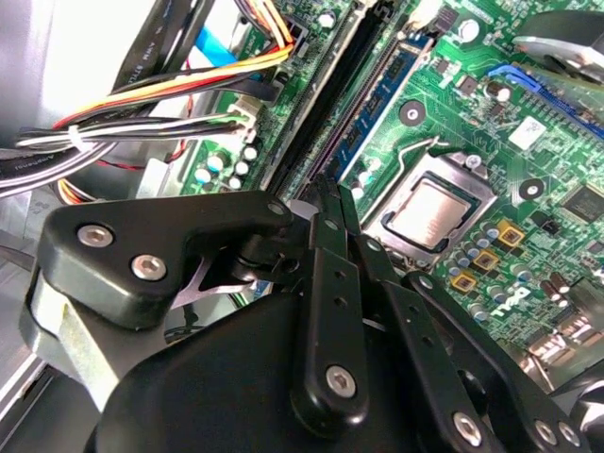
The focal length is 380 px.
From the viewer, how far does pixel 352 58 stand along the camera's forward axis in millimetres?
159

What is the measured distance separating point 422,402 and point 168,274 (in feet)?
0.184

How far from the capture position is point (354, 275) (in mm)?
98

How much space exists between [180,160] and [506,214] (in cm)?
17.5

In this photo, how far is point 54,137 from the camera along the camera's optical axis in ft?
0.418

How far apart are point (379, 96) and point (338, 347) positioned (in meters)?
0.128

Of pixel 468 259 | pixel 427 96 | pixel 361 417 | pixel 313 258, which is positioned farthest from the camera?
pixel 468 259

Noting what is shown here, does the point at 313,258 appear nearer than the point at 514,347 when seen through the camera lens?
Yes

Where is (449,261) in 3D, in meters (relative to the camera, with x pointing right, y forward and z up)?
(0.084, 0.210, -0.022)

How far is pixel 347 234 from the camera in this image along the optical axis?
0.438 ft

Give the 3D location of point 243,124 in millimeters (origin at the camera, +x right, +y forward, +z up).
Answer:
(-24, 156, 42)

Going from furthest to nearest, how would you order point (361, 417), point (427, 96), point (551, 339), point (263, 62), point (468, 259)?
point (551, 339)
point (468, 259)
point (427, 96)
point (263, 62)
point (361, 417)

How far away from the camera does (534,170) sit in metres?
0.183

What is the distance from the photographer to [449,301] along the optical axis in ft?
0.384

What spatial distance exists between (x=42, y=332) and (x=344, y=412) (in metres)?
0.068

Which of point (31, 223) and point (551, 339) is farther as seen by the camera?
point (551, 339)

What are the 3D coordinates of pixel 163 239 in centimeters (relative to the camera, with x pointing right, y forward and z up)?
(-3.0, 8.3, -0.4)

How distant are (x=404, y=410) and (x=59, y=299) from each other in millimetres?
73

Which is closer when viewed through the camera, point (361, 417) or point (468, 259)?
point (361, 417)

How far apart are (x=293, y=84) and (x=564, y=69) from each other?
0.102m

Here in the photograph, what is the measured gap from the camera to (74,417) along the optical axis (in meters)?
0.213

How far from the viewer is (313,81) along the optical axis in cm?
16.1

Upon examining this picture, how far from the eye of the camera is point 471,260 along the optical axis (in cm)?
20.8
